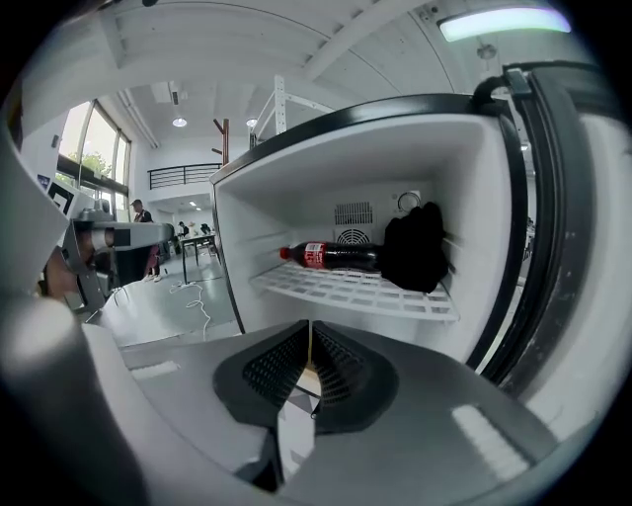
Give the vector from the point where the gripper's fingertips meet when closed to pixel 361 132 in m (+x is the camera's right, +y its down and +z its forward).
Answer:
(0.049, -0.155, 0.003)

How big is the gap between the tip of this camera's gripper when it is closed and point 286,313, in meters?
0.332

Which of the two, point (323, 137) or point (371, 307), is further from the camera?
point (371, 307)

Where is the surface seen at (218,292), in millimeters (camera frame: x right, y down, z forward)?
(-1295, 597, 1777)

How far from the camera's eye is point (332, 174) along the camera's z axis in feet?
0.734

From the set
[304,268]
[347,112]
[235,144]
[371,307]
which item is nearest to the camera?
[347,112]

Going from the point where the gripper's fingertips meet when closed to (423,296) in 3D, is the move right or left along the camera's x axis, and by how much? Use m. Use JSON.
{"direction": "right", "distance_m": 0.161}

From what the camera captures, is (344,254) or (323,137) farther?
(344,254)

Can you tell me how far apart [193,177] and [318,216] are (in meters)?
6.830

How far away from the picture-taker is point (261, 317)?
1.077 ft

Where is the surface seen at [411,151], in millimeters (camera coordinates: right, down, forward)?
(108, -108, 132)

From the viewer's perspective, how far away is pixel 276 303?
0.368 metres

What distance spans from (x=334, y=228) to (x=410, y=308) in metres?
0.244

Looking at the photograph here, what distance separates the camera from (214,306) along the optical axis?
1.428m

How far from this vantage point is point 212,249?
4068 mm

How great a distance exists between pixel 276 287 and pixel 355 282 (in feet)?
0.470

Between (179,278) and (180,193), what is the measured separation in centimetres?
424.3

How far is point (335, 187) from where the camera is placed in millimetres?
316

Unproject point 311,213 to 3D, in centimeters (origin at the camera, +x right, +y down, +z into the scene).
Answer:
(-0.7, -8.8, 37.8)

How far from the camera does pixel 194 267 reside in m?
2.863

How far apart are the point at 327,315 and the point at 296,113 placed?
114.0 cm

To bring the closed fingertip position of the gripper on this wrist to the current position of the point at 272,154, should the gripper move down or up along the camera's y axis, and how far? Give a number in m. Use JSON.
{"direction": "up", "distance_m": 0.164}

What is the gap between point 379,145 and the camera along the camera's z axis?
0.417ft

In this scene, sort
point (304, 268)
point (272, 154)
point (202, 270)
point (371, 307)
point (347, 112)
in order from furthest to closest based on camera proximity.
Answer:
1. point (202, 270)
2. point (304, 268)
3. point (371, 307)
4. point (272, 154)
5. point (347, 112)

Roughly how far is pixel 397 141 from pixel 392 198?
18.3 cm

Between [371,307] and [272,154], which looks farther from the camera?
[371,307]

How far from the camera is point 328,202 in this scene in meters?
0.352
